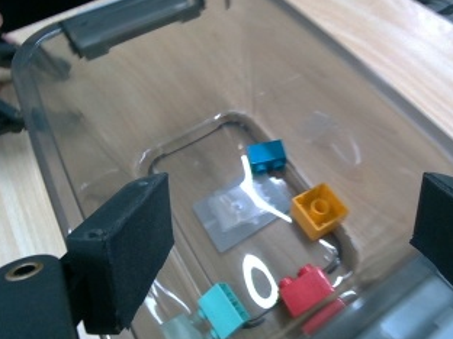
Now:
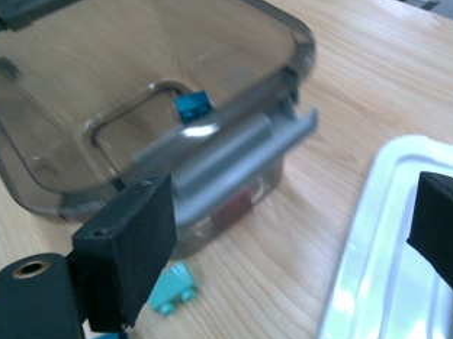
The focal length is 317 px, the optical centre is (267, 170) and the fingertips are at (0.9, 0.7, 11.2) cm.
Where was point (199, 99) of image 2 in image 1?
[274, 149]
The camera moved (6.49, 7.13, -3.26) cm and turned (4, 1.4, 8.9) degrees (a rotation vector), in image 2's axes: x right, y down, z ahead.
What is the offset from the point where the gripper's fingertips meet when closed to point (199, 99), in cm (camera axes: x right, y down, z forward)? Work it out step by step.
In image 1: (274, 149)
Lens distortion: small
Without the rotation = (274, 149) rotated by (-4, -1.4, -8.9) degrees = (265, 171)
Parallax in y = 171 − 99 = 72 px
Pixels from centre = 171 − 170 = 1 px
Depth = (focal length × move down − pixels from centre × move ahead) ÷ parallax = (317 × 7.13 − 1 × (-3.26)) ÷ 72 = (2260.21 − (-3.26)) ÷ 72 = 2263.47 ÷ 72 = 31.4 cm
Right of the camera = (x − centre x) × depth ÷ focal length = (199 − 267) × 31.4 ÷ 317 = -6.7 cm
Down from the camera = (y − centre y) × depth ÷ focal length = (99 − 170) × 31.4 ÷ 317 = -7.0 cm
From the fingertips = (right, down, depth) − fingertips = (-6.7, -7.0, 31.4) − (0.9, 0.7, 11.2) = (-7.6, -7.7, 20.2) cm
Between the fingers? no
